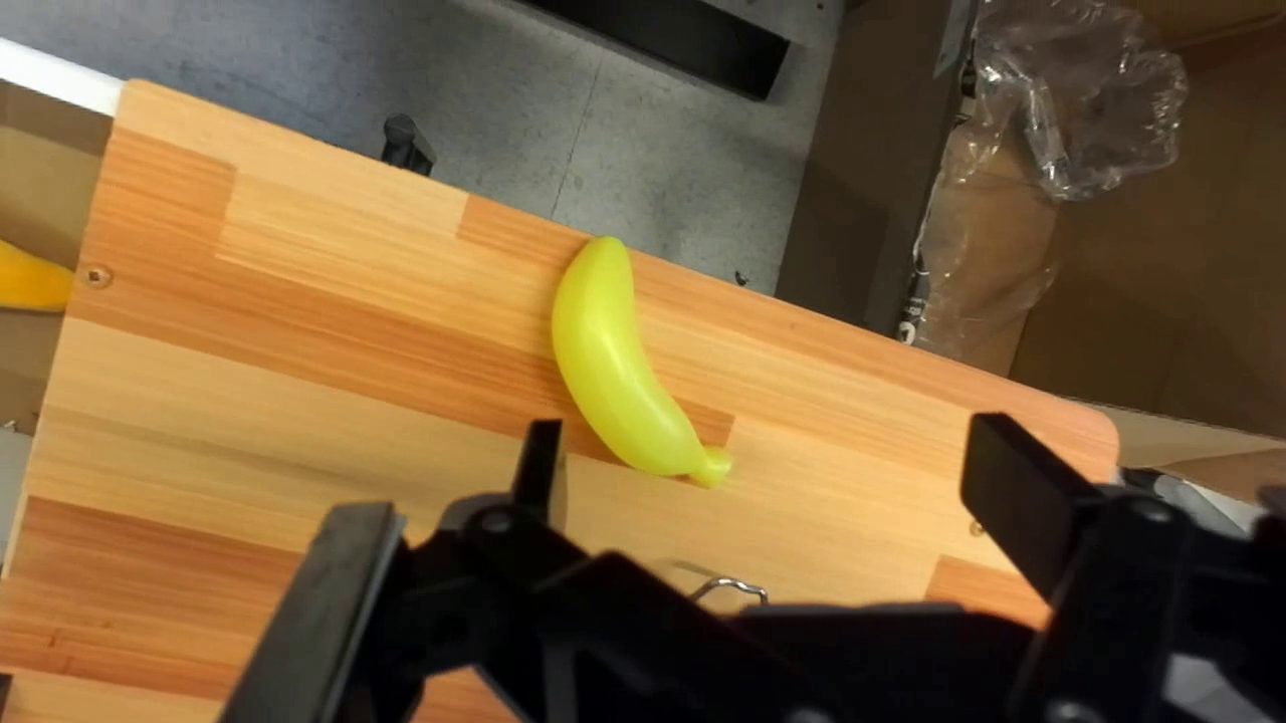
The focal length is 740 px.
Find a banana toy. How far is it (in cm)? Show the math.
Location: (636, 418)
Opposite edges: (570, 265), (675, 475)
Apparent size = sqrt((675 - 570)**2 + (475 - 265)**2) = 235 px
Actual size ~ 8.0 cm
Depth = focal length * actual size / apparent size = 740 * 8.0 / 235 = 25.2 cm
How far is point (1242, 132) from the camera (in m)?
0.72
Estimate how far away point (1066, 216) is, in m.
0.92
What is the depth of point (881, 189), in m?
0.60
